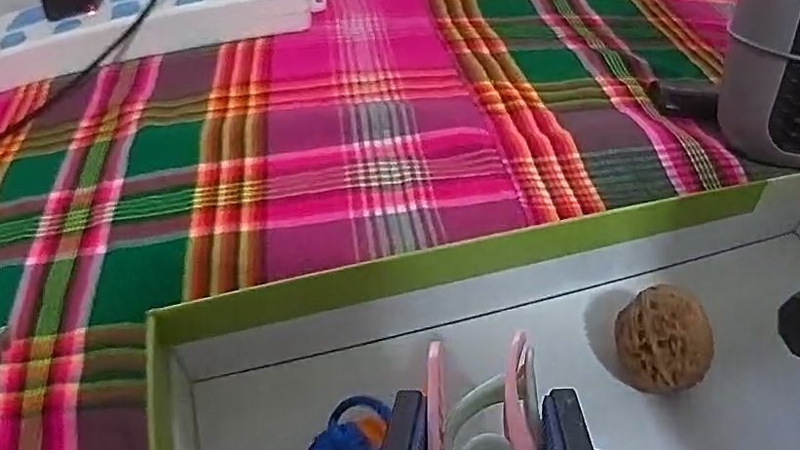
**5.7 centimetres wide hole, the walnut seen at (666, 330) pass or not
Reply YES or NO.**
YES.

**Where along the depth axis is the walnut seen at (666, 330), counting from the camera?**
16.3 centimetres.

